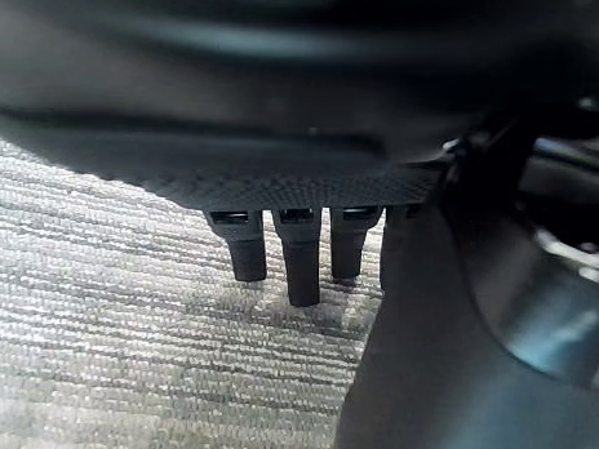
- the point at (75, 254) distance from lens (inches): 8
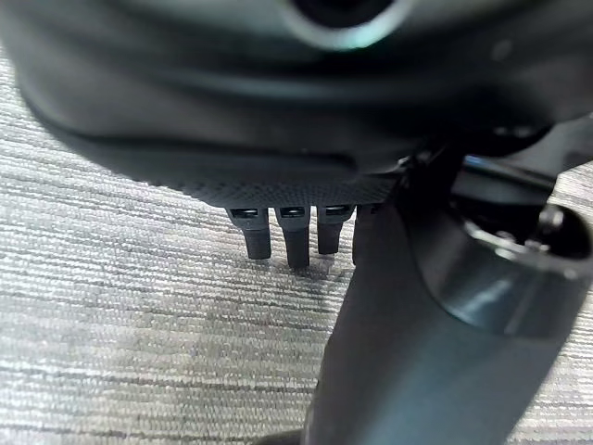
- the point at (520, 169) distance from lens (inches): 2
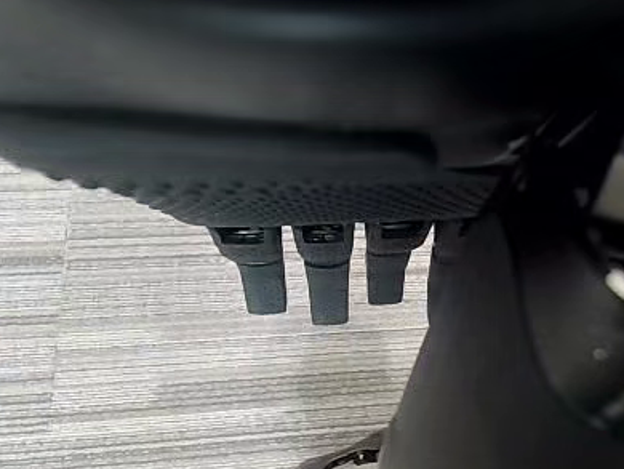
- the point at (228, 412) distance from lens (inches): 21
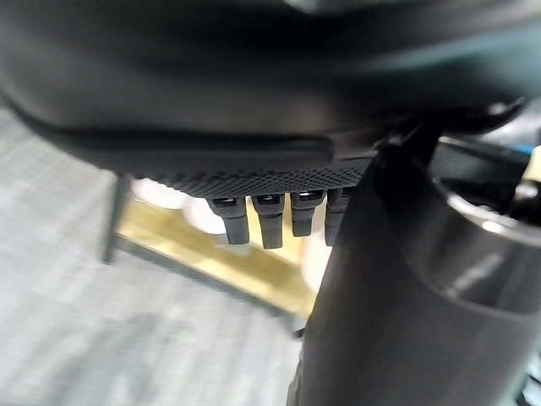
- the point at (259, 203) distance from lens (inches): 5
